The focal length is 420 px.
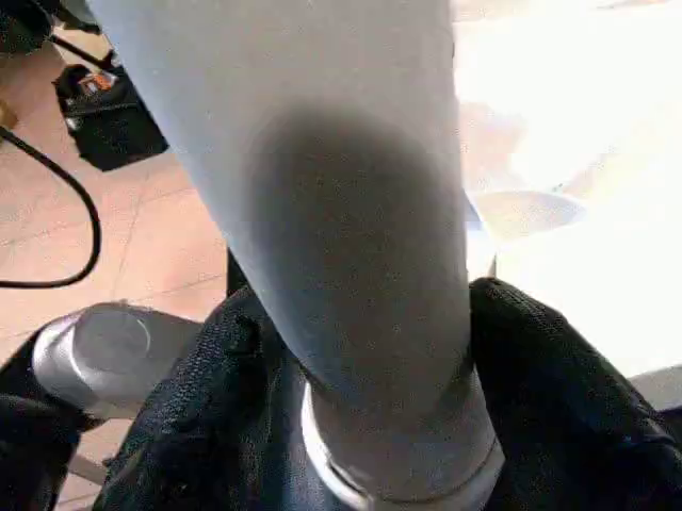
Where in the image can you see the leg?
(321, 192)

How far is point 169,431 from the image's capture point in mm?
61
